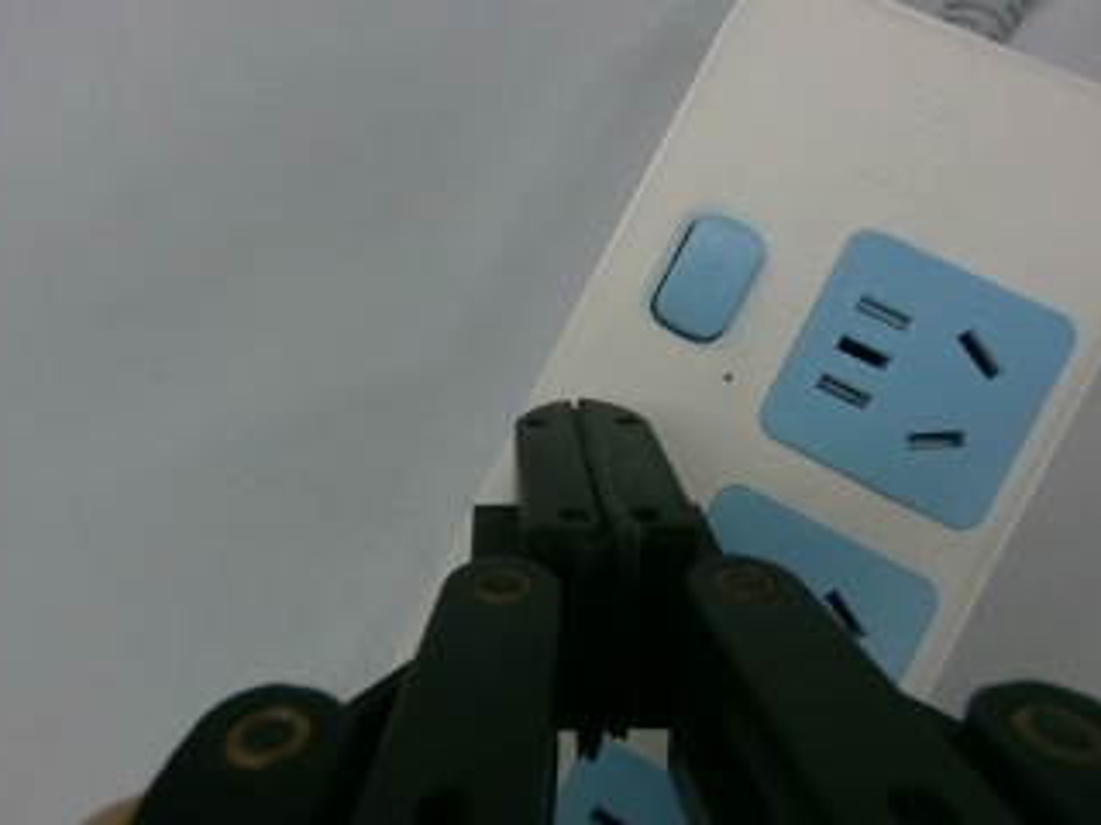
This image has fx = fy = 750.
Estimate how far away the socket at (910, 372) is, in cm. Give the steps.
Physical span ≈ 3.4 cm
Edges: (809, 322), (1028, 432)
Span in pixels = √((1028 − 809)² + (432 − 322)²) = 245 px
Distance = focal length × physical span / span in pixels = 750 × 3.4 / 245 = 10.4 cm
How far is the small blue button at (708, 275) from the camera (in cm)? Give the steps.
Physical span ≈ 1.9 cm
Edges: (679, 335), (736, 221)
Span in pixels = √((736 − 679)² + (335 − 221)²) = 127 px
Distance = focal length × physical span / span in pixels = 750 × 1.9 / 127 = 11.2 cm
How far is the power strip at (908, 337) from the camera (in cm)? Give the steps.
Physical span ≈ 6.9 cm
Edges: (638, 197), (1068, 420)
Span in pixels = √((1068 − 638)² + (420 − 197)²) = 484 px
Distance = focal length × physical span / span in pixels = 750 × 6.9 / 484 = 10.7 cm
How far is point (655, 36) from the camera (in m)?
0.14
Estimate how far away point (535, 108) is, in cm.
14.7
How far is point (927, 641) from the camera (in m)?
0.10
